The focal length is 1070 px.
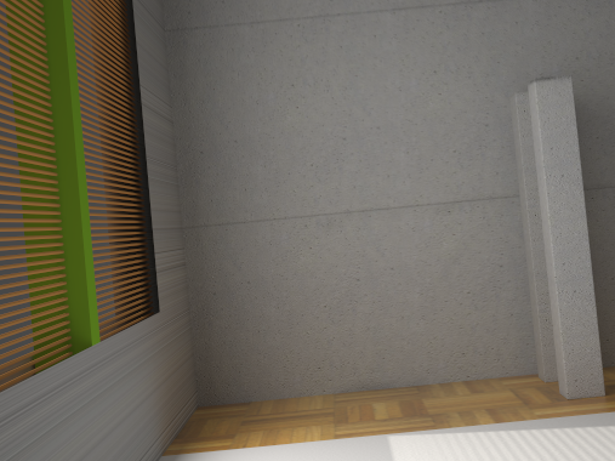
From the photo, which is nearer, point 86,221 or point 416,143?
point 86,221

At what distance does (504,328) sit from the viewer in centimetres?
655

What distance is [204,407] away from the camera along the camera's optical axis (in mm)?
6576

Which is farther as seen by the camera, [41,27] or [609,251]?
[609,251]

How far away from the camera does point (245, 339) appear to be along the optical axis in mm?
6590

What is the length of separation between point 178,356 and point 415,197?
1.73 meters

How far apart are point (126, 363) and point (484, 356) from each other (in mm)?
2708

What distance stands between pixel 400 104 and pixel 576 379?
2.00m

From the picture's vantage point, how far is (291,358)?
259 inches

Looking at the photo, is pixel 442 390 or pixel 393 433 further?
pixel 442 390

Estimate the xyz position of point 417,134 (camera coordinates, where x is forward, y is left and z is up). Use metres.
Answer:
(6.56, -0.68, 0.59)

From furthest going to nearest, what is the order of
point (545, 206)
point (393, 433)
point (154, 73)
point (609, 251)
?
point (609, 251), point (154, 73), point (545, 206), point (393, 433)

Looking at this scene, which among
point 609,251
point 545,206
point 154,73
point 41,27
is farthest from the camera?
point 609,251

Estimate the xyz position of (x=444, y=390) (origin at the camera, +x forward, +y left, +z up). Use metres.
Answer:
(6.30, -0.80, -0.93)

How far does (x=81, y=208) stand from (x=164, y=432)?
1.72 metres

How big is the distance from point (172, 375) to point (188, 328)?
75cm

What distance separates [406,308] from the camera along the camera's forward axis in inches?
258

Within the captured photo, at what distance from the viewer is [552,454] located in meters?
4.43

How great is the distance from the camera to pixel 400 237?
6.56 meters

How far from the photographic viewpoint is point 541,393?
586cm

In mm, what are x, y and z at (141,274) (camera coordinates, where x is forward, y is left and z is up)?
(6339, 972, -257)

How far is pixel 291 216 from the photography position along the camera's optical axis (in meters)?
6.58

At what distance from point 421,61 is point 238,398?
235 cm
